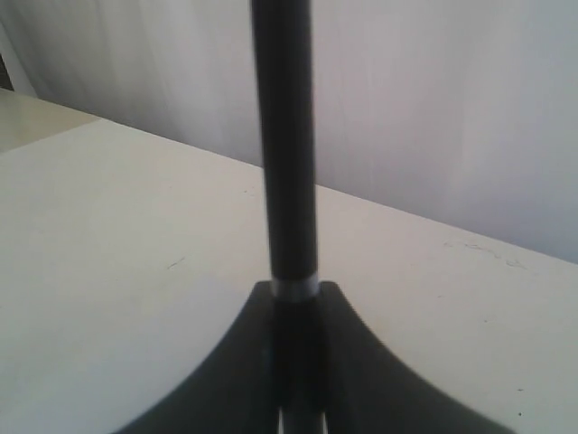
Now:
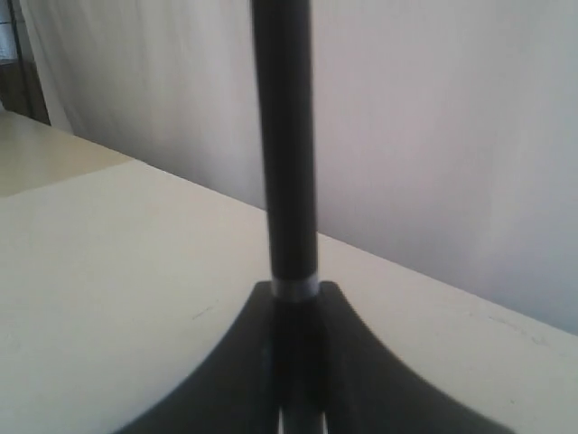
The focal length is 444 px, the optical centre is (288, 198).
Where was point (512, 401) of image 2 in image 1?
[487, 323]
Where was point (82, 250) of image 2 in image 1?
[50, 212]
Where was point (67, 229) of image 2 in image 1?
[33, 192]
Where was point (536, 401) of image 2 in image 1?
[510, 321]
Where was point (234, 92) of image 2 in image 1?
[196, 37]
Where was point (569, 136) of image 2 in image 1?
[540, 53]
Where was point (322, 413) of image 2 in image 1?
on the gripper
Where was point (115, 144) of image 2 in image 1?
[81, 105]
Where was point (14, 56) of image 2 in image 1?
out of view
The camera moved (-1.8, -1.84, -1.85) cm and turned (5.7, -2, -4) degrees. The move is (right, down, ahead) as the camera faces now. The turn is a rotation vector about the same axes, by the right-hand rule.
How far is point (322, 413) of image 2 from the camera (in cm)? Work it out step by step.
In image 1: it moves with the camera, so can't triangulate
Depth by eye ≈ 10.1 cm
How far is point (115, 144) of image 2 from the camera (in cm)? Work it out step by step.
In image 1: (81, 105)
Lens distortion: small
Corrected for the turn = (81, 105) rotated by (-5.7, 2, 4) degrees = (108, 138)
Disparity in x = 108 - 115 = -7 px, too small to triangulate
Depth by eye ≈ 183.4 cm
